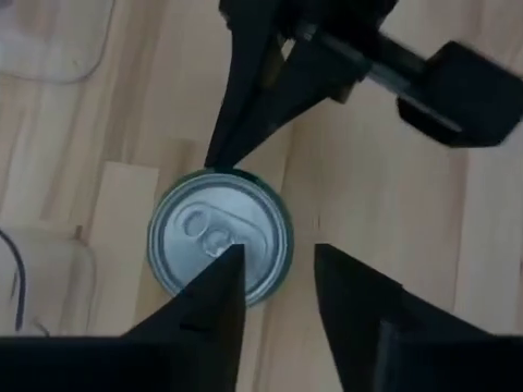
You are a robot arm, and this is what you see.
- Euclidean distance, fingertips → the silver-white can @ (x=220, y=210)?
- 4.3 cm
